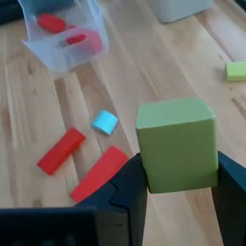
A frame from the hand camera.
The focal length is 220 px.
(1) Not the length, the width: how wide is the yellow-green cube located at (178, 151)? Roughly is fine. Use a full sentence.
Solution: Edge to edge, the yellow-green cube located at (178, 151) spans 29 millimeters.
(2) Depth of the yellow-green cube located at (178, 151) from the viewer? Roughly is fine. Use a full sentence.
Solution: The depth of the yellow-green cube located at (178, 151) is 85 millimeters.
